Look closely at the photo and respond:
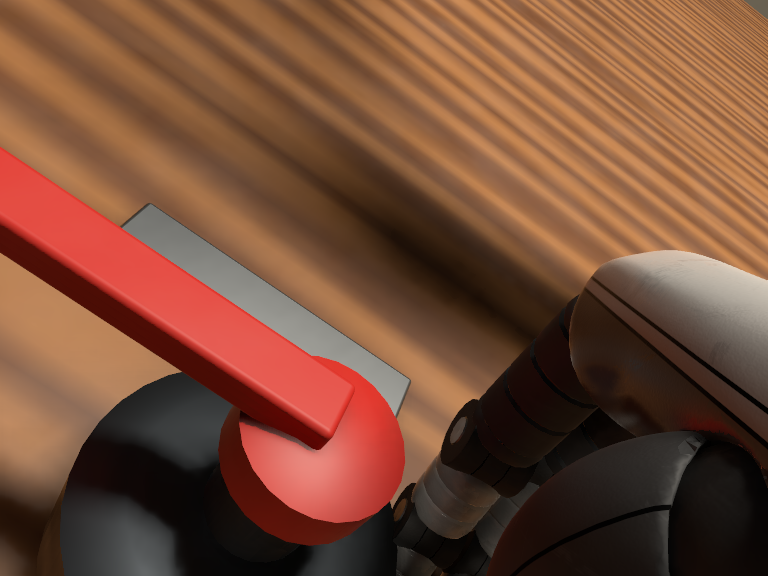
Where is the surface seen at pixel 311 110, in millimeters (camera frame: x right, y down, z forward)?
(-44, -109, 415)

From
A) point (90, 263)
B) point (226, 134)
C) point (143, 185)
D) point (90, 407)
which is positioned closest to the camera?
point (90, 263)

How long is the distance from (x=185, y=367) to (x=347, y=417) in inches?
1.58

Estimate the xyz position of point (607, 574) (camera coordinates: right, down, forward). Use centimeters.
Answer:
(3.2, 4.1, 9.8)

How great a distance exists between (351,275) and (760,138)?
33.34 inches

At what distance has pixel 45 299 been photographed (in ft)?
0.812

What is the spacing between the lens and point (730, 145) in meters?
0.851

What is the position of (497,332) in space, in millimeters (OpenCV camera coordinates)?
(62, 24, 372)

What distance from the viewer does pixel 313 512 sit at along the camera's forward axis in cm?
14.8

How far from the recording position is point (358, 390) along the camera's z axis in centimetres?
17.3

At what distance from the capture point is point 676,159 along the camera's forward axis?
2.330ft

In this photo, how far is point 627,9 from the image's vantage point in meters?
1.033

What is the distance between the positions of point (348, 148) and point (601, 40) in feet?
1.886

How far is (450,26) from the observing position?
0.618 meters

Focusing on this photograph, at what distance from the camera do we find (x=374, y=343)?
0.319m

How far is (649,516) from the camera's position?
9.5cm

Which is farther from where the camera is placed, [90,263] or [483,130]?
[483,130]

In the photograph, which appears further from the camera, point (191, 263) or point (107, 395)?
point (191, 263)

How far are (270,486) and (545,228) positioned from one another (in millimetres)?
364

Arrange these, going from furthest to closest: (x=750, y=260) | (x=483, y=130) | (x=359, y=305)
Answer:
(x=750, y=260) → (x=483, y=130) → (x=359, y=305)

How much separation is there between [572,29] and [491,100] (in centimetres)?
32.6

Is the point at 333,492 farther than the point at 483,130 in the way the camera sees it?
No

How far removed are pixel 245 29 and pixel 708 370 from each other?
398mm
